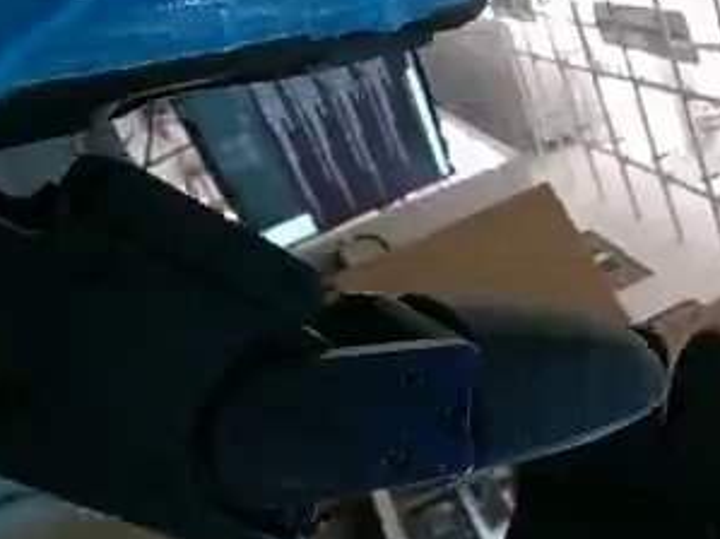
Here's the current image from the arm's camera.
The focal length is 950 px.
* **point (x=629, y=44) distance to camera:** 172.0 in
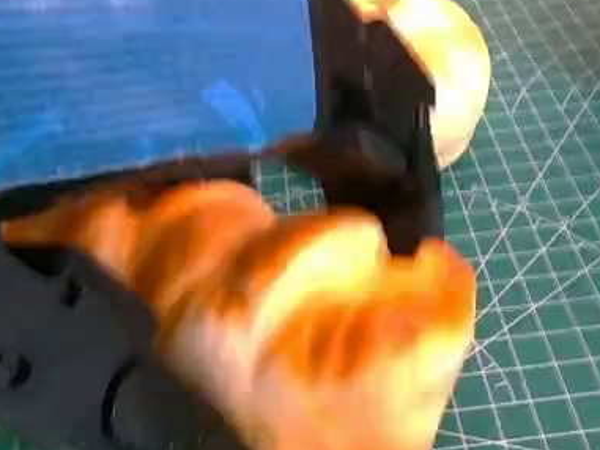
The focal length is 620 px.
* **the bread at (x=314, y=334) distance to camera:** 4.2 in
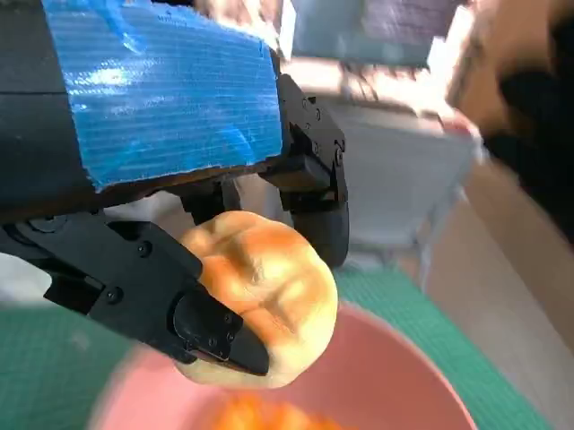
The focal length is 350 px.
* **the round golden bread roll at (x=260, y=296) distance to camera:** 5.1 in
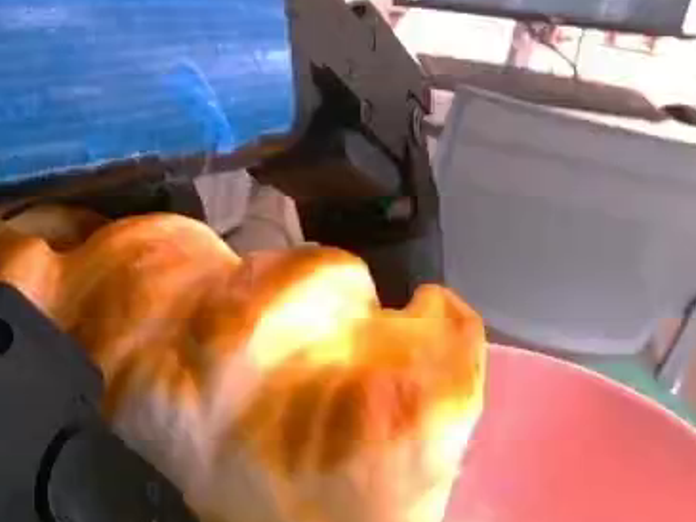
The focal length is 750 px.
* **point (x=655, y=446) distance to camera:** 14.6 in
